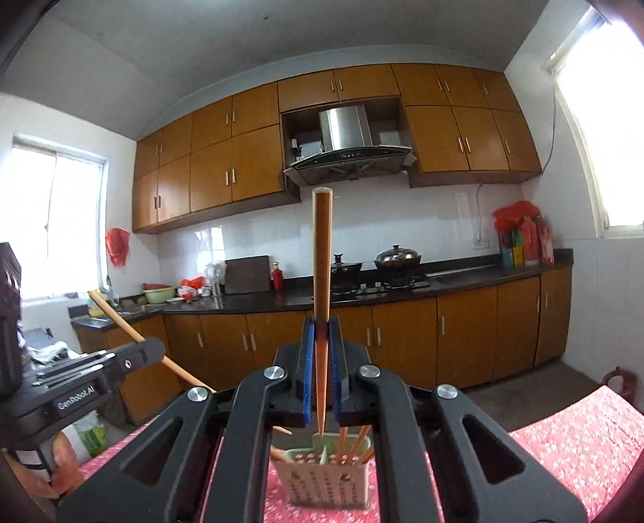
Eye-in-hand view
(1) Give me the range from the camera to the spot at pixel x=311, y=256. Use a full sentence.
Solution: Relative to the camera, the spot at pixel x=311, y=256 sits at a depth of 196.4 cm.
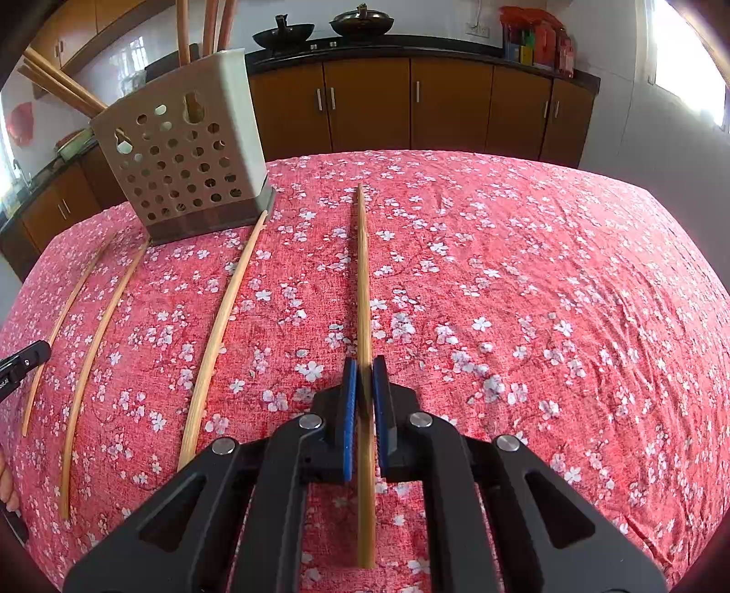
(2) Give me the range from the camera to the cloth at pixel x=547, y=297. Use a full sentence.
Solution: Relative to the camera, the cloth at pixel x=547, y=297 sits at a depth of 15.3 cm.
